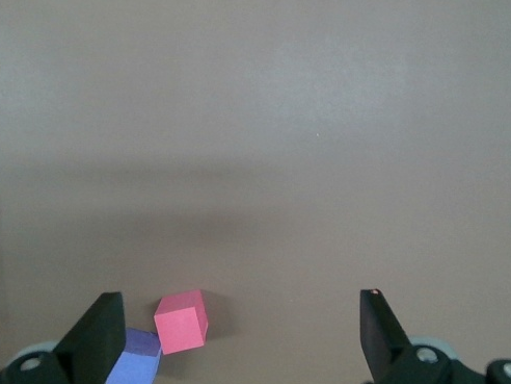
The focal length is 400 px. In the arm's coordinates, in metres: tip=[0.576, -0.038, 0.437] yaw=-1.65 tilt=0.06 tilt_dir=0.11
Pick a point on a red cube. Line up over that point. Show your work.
Red cube: pixel (183, 322)
Going straight down, the gripper lands at: (262, 171)
Error right in the picture ≈ -0.112 m
Error up in the picture ≈ -0.203 m
Picture right, in the arm's axes = (cos(yaw), sin(yaw)) = (cos(-1.65), sin(-1.65)) = (-0.079, -0.997)
Picture up, in the arm's axes = (-sin(yaw), cos(yaw)) = (0.997, -0.079)
Move = error right × picture right + error up × picture up = -0.112 × (-0.079, -0.997) + (-0.203) × (0.997, -0.079) = (-0.194, 0.128) m
Target = tip + move = (0.576, -0.038) + (-0.194, 0.128) = (0.382, 0.090) m
Distance to move = √((-0.194)² + 0.128²) = 0.232 m
Lined up to begin with (within 0.02 m)? 0.232 ≥ 0.02, so no
